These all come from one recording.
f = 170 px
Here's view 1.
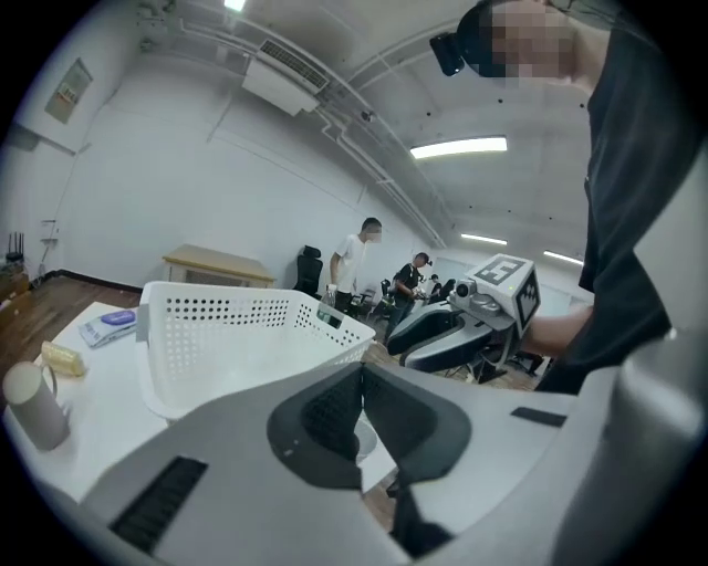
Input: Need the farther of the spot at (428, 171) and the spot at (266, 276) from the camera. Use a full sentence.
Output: Ranking the spot at (428, 171) and the spot at (266, 276) by depth, the farther comes out as the spot at (428, 171).
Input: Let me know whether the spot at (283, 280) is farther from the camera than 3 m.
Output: nope
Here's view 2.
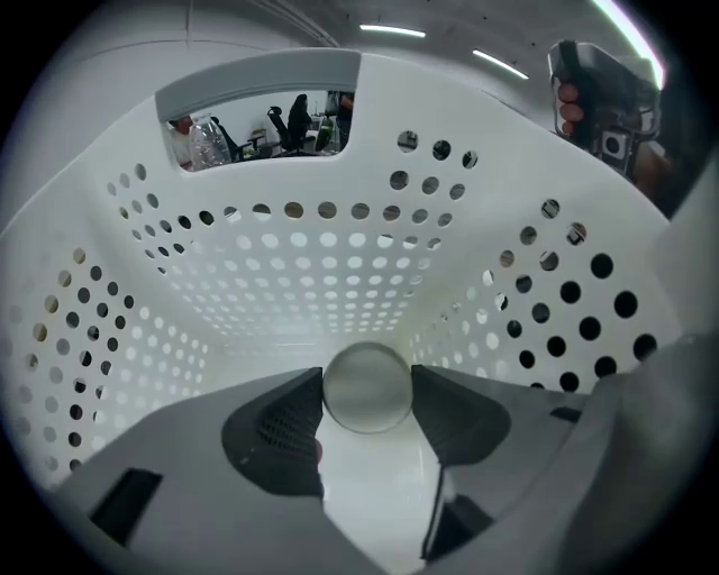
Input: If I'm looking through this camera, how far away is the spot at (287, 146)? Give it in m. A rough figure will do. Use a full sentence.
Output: The spot at (287, 146) sits 2.5 m from the camera.
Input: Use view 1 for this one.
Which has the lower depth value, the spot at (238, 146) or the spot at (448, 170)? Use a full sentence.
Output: Between the spot at (448, 170) and the spot at (238, 146), the nearer to the camera turns out to be the spot at (238, 146).
